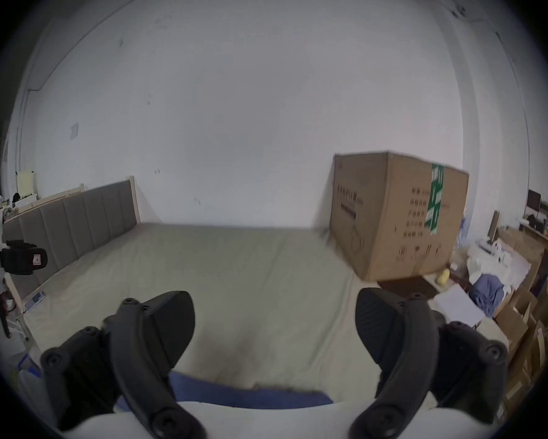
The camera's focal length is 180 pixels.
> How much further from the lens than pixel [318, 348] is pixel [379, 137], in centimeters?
62.1
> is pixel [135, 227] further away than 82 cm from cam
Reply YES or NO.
YES.
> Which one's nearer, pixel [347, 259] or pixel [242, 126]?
pixel [347, 259]
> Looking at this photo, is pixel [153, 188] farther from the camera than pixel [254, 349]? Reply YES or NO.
YES.
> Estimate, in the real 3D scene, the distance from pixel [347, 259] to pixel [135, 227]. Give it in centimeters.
146.6
